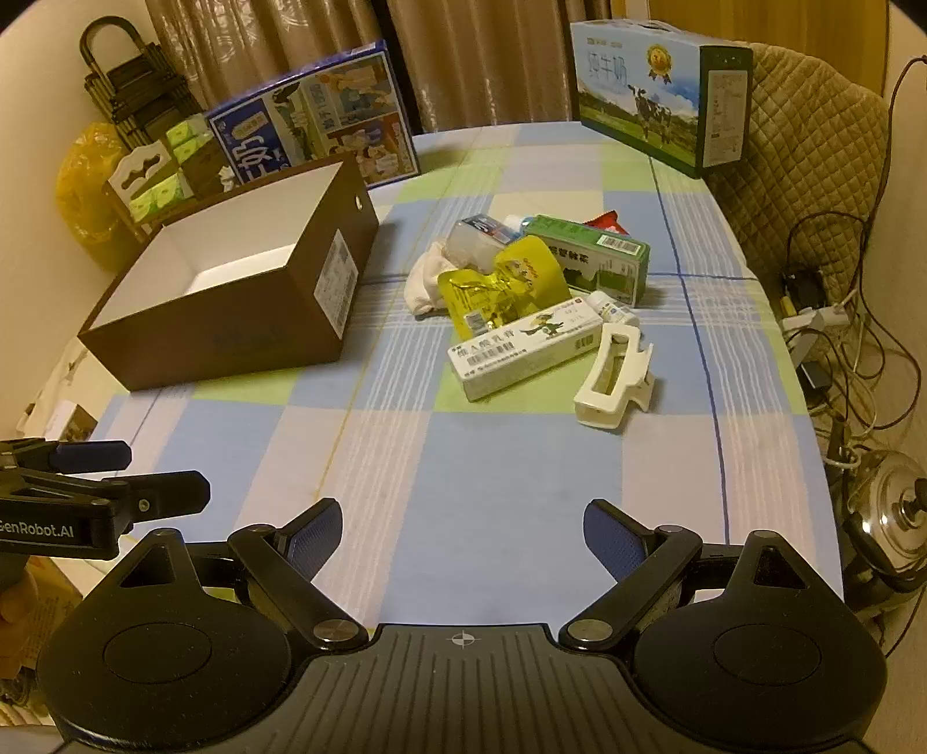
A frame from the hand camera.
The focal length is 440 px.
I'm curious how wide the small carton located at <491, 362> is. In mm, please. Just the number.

47

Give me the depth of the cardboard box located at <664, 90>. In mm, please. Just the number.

432

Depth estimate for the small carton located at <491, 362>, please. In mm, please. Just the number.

335

